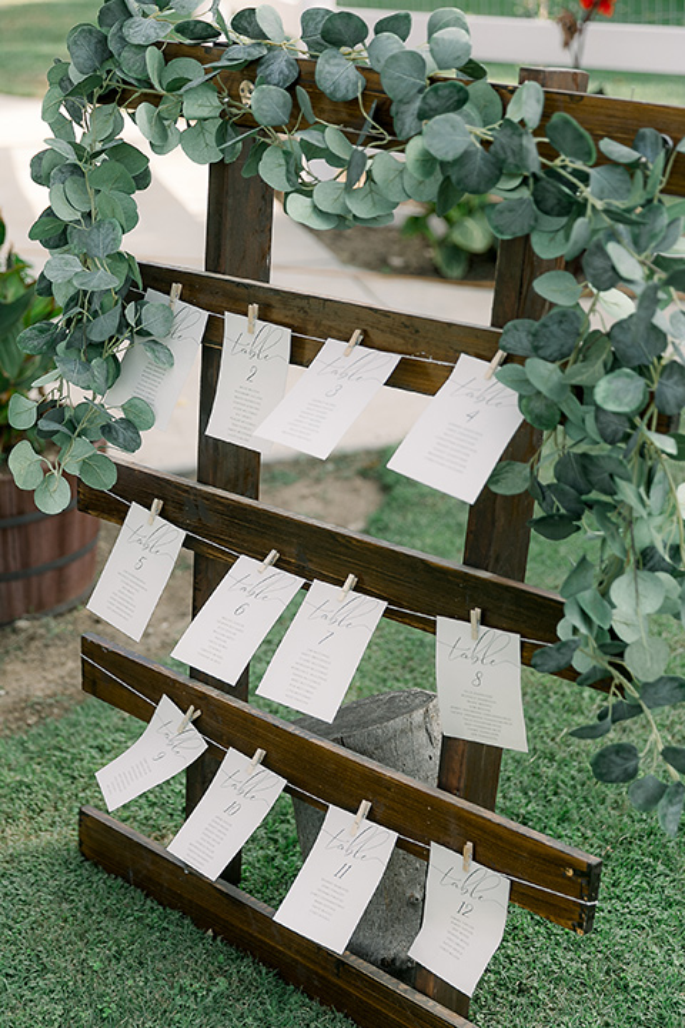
Give me the range from the camera to the wooden post @ 503,517. Roughly 2.37 m
how far apart the wooden post @ 503,517 and the spot at 340,34 Roughly 0.68 m
Distance of the dark stained wood plank @ 360,781 from camera < 6.1 m? Answer yes or no. Yes
What distance separates the tree stump from the camera? Roughly 2.84 m
Looking at this photo, what's the depth of the white paper card @ 460,433? Roughly 2.29 m
i need the depth for the spot at 524,480 Roughly 2.24 m
Is the spot at 210,741 more than 1.9 m from where the picture was taken? Answer yes or no. Yes
